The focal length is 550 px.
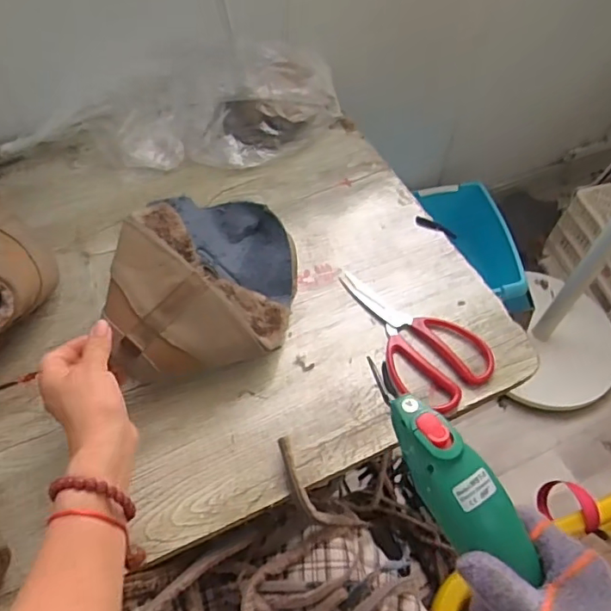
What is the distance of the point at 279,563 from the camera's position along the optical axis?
0.49 meters

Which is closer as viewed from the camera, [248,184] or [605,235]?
[248,184]

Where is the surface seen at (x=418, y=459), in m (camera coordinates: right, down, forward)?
(0.070, 0.095, 0.336)

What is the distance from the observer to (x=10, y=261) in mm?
522

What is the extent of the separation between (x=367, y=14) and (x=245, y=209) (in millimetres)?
616

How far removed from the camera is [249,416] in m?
0.54

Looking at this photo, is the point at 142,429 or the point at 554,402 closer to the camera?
the point at 142,429

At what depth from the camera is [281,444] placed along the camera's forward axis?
0.50 m

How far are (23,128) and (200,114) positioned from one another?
25.8 cm

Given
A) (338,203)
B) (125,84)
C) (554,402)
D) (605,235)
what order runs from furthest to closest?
(554,402) > (605,235) > (125,84) > (338,203)

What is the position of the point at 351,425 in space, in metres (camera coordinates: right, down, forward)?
(0.045, 0.118, 0.536)

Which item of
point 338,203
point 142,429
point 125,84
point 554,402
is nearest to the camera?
point 142,429

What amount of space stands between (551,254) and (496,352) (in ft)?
3.03

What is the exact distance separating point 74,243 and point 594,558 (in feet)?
1.99

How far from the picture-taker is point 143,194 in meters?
0.71

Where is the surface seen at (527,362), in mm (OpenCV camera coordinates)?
(235, 61, 578)

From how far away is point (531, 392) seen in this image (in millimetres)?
1147

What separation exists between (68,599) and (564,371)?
1068 mm

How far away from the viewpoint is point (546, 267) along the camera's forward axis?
1.41 m

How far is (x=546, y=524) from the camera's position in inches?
13.08

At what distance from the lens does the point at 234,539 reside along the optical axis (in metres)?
0.51

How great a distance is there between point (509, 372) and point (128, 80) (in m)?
0.66

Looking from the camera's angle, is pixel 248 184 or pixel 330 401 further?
pixel 248 184
